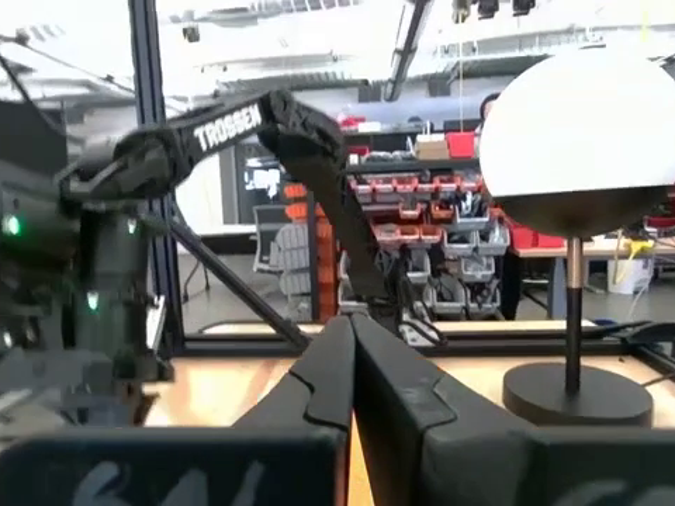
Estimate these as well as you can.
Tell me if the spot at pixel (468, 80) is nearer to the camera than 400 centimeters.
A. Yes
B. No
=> B.
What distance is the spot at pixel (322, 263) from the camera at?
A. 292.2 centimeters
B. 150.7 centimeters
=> A.
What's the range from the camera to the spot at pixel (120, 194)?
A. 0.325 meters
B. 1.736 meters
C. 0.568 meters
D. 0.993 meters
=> A.
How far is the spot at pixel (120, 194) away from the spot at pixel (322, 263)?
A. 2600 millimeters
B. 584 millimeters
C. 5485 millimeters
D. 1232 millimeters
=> A.
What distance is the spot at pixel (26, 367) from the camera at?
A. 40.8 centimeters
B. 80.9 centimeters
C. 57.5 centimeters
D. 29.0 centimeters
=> D.
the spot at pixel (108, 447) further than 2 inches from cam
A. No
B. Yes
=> A.
